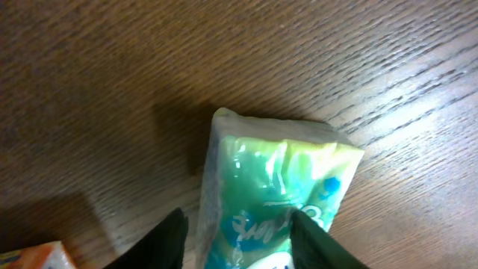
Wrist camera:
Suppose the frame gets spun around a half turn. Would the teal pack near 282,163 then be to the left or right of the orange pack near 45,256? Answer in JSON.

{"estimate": "left"}

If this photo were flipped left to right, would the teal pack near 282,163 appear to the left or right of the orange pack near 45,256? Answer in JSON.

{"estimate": "left"}

